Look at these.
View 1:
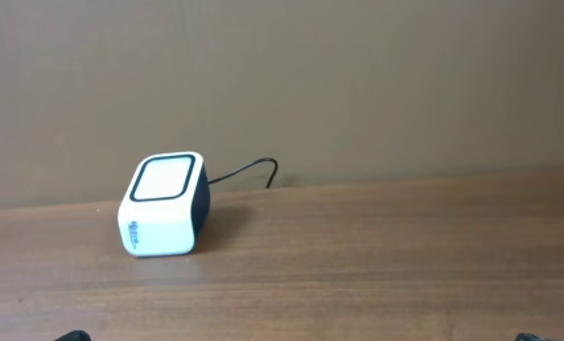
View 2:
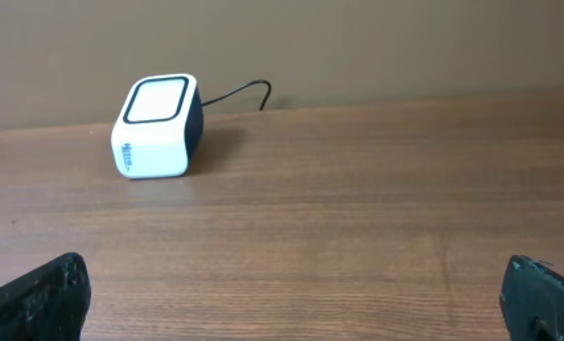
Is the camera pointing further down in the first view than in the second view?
no

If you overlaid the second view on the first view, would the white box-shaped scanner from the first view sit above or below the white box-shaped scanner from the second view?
below

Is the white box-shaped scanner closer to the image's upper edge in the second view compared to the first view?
yes

